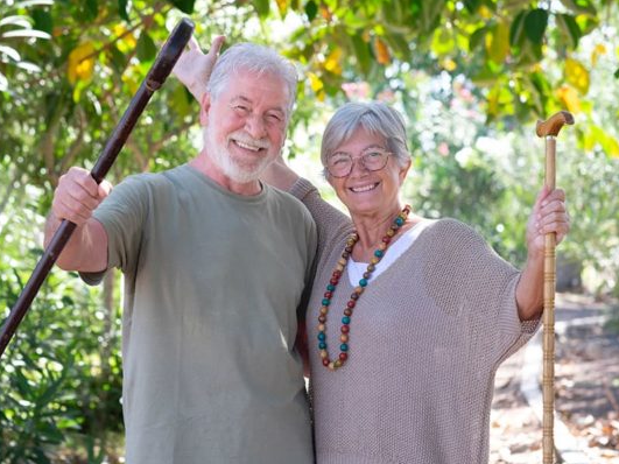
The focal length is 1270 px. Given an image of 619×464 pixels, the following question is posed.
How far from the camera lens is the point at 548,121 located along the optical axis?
2596 mm

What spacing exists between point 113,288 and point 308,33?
1942 millimetres

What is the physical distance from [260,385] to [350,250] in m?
0.46

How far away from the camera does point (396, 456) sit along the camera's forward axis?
2.79 m

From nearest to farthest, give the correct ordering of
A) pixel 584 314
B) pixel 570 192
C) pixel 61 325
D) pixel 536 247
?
1. pixel 536 247
2. pixel 61 325
3. pixel 570 192
4. pixel 584 314

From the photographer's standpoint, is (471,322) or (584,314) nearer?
(471,322)

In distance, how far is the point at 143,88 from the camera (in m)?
2.29

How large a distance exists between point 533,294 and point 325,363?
50cm

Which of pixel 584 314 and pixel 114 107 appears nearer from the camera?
pixel 114 107

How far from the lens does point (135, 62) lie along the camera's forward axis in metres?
6.00

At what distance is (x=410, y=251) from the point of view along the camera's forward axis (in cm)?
289

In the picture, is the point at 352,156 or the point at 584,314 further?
the point at 584,314

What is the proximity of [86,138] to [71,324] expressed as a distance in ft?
3.37

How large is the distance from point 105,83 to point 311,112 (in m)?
1.30

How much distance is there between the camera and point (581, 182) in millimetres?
9430

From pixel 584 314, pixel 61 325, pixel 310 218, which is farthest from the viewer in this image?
pixel 584 314

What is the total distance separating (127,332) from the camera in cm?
276

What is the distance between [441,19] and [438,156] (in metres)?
8.54

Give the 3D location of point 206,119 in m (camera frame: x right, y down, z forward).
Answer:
(-0.23, -0.25, 2.83)

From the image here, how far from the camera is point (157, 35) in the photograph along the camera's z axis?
18.5 ft

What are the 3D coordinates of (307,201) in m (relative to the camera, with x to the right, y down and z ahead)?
(-0.01, -0.08, 3.22)

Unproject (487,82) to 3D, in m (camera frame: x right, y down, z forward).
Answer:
(0.77, -0.64, 5.47)

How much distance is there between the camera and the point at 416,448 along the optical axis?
2776mm
